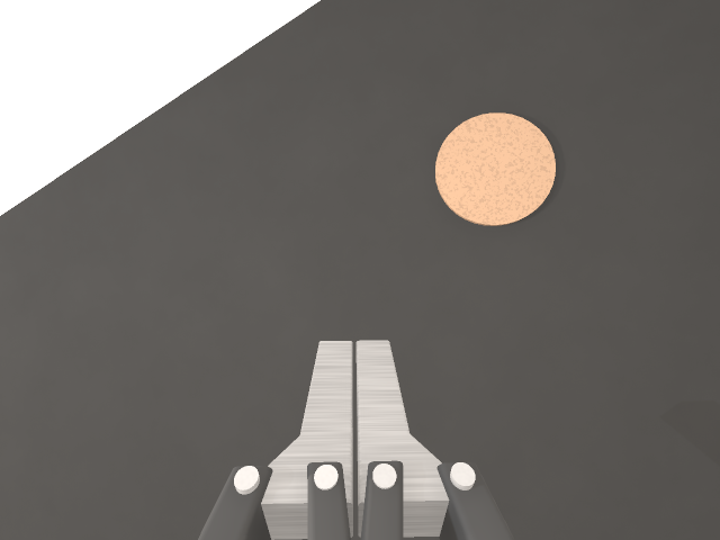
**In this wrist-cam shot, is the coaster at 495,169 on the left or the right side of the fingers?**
right

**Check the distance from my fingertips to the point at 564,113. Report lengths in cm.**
27.5 cm

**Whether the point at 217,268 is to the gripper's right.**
no

